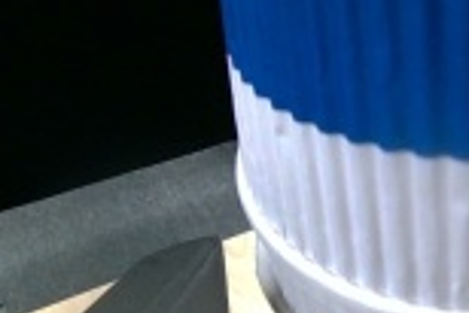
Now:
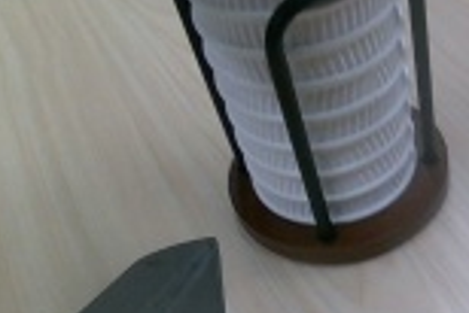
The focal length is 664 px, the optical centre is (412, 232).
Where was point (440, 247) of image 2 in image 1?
out of view
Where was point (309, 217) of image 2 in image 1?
out of view
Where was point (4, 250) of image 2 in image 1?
out of view
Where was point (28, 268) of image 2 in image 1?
out of view
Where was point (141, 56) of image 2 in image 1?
out of view
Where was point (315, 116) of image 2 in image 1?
out of view
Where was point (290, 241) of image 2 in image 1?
out of view
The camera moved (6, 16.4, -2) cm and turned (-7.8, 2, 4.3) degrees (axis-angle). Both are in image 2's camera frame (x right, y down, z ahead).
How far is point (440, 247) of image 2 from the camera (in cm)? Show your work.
In image 1: out of view, so can't triangulate
Depth by eye ≈ 30.2 cm
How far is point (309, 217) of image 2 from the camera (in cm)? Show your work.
In image 1: out of view, so can't triangulate
Depth by eye ≈ 29.4 cm
